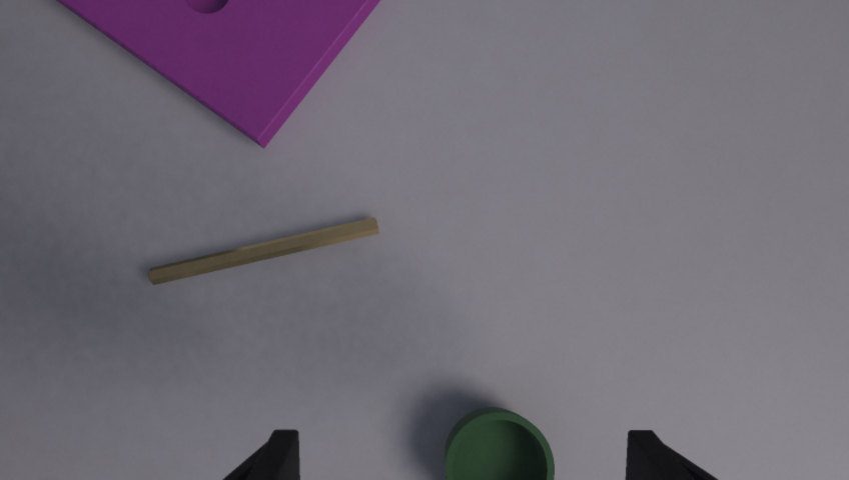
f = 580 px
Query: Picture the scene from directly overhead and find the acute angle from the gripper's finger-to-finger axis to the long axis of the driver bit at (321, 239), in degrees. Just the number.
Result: 14
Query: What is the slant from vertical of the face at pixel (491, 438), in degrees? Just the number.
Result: 90
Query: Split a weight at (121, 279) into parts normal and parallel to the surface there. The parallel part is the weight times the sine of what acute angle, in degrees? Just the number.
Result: 0
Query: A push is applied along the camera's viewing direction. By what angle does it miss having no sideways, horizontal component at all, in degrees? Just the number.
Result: 8
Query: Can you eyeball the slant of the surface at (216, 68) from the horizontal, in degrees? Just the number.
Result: 0
